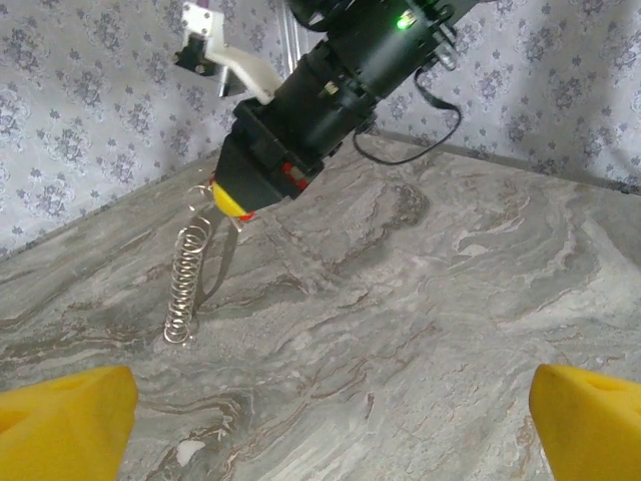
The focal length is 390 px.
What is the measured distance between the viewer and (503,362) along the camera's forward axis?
34.8 centimetres

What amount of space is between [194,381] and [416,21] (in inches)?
13.12

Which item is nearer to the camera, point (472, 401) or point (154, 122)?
point (472, 401)

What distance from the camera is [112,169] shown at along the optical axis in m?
0.633

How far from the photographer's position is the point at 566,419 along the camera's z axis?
8.0 centimetres

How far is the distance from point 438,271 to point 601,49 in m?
0.409

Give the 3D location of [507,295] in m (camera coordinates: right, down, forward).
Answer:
(0.191, 0.057, 0.410)

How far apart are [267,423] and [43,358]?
248 millimetres

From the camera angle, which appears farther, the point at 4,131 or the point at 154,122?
the point at 154,122

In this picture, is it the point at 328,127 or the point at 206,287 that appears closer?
the point at 328,127

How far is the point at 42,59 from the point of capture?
519 mm

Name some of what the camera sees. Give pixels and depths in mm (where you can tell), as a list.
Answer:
- table (421, 301): 412 mm
- keyring (187, 276)

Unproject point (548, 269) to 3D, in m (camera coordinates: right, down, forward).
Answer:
(0.249, 0.031, 0.437)

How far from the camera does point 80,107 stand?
57.1 cm

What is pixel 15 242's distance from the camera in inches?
21.90

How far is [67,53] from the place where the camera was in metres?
0.538

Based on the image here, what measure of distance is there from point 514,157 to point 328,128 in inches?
21.92

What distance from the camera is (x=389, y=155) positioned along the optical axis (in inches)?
26.91
